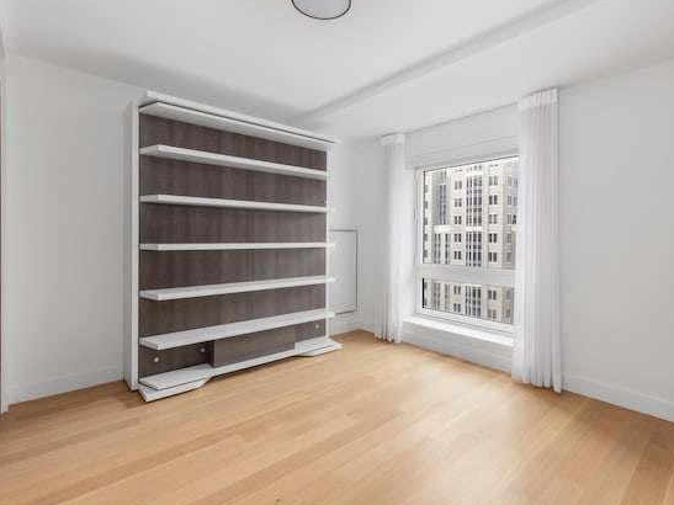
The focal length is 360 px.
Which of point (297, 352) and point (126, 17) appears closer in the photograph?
point (126, 17)

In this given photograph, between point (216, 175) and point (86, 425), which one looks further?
point (216, 175)

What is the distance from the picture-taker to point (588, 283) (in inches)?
101

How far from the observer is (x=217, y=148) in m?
3.16

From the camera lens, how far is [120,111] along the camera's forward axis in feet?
9.55

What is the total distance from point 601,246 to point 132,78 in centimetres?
374

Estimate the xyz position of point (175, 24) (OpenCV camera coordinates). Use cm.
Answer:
(-94, -133, 213)

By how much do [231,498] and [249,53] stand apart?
2589 millimetres

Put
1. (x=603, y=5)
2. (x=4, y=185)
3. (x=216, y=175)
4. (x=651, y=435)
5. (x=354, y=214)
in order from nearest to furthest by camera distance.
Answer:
(x=603, y=5), (x=651, y=435), (x=4, y=185), (x=216, y=175), (x=354, y=214)

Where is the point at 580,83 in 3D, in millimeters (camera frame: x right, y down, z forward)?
(1798, -1249, 2541)

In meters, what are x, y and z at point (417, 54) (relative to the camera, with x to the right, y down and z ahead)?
(0.54, -1.33, 2.37)

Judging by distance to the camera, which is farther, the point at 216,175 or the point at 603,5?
the point at 216,175

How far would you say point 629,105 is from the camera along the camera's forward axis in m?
2.35

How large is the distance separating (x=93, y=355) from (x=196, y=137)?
6.22 ft

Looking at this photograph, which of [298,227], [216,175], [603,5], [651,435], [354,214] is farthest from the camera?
[354,214]

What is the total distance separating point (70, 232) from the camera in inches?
107

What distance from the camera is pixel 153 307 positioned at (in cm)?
285

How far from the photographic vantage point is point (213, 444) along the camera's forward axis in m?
2.05

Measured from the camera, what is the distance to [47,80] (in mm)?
2626

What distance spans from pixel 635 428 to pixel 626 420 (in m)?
0.09

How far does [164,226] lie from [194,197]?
32 centimetres

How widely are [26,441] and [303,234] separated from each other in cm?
250

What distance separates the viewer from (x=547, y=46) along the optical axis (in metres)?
2.06
